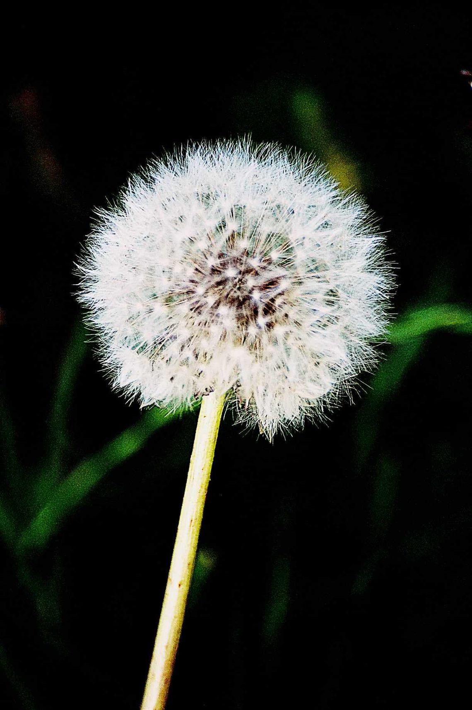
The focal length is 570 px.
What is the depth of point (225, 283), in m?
0.078
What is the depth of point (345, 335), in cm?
8.3
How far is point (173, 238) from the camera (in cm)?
8.2
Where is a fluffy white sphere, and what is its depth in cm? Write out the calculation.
Position in the image: (237, 283)
Endpoints: (81, 257), (384, 311)
Size in the image = √((384 − 81)² + (311 − 257)²) = 308 px
True size ≈ 4.4 cm
Distance from the camera = focal length × true size / size in the image = 570 × 4.4 / 308 = 8.1 cm
